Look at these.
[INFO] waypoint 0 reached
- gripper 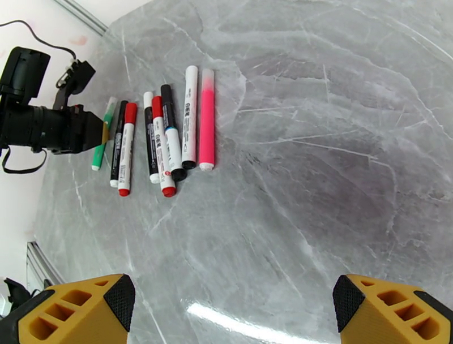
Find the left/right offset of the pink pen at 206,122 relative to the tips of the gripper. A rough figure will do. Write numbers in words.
Left: three centimetres.
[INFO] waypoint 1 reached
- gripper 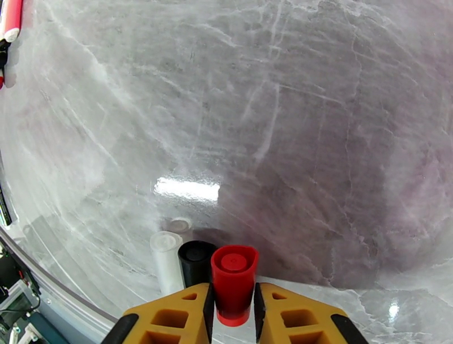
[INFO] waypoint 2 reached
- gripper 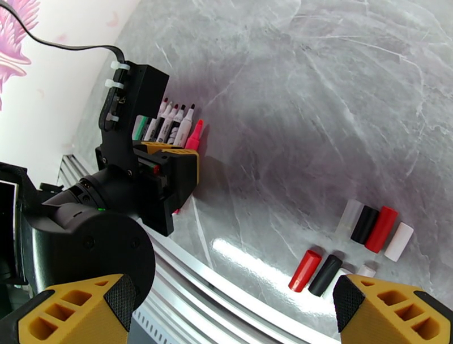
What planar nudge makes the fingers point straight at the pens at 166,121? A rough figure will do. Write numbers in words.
Left: nine centimetres / up: zero centimetres.
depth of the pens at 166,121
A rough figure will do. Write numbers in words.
Thirty-two centimetres.
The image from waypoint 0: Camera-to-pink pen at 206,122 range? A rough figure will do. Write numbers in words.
Twenty-six centimetres.
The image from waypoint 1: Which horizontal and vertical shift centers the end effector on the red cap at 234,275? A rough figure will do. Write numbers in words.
Left: zero centimetres / up: two centimetres.
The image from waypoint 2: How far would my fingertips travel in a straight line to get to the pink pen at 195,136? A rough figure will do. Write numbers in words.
Twenty-three centimetres.
